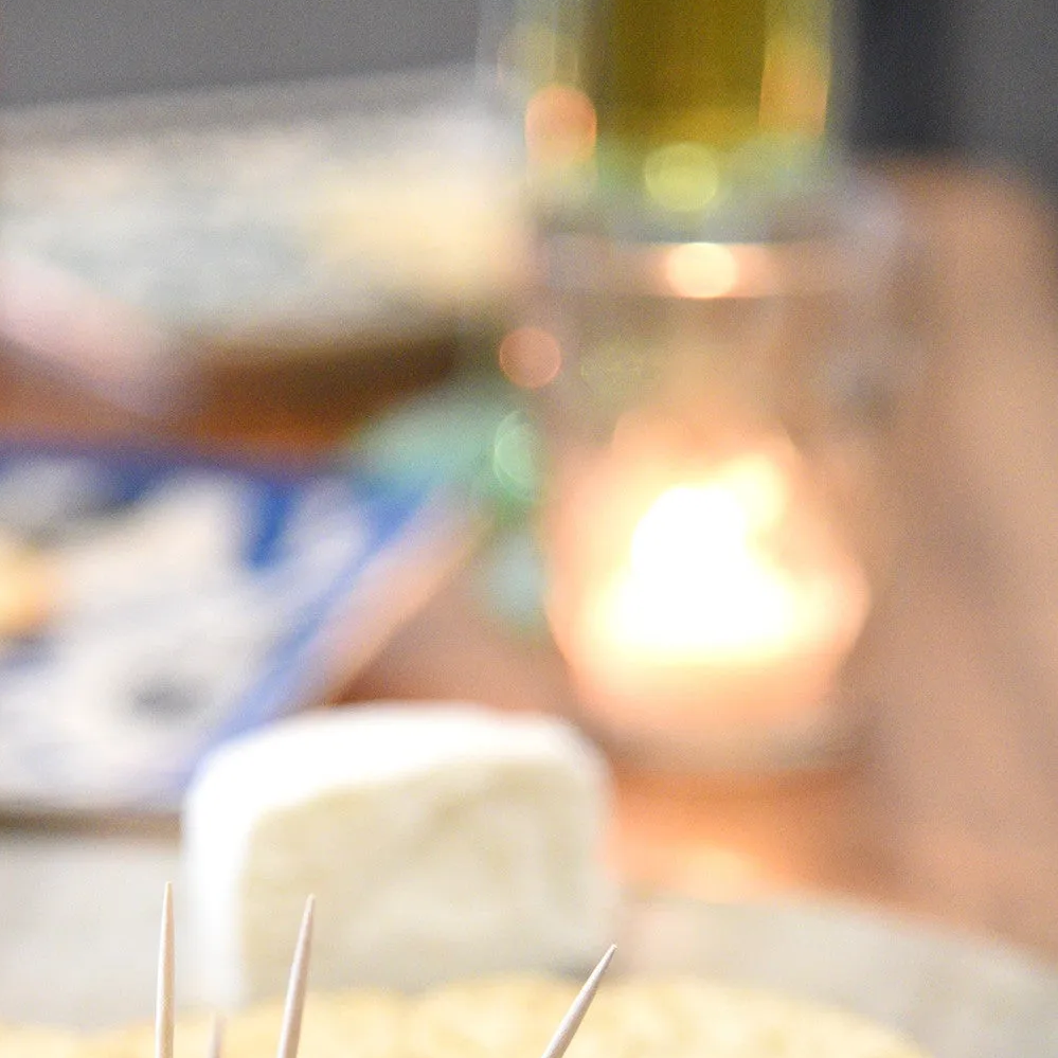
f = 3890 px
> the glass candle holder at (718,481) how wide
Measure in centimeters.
I'd estimate 6.3 cm.
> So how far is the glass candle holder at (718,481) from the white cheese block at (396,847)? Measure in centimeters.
It comes to 14.3 cm.
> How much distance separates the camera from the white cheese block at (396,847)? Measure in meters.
Depth: 0.634 m.
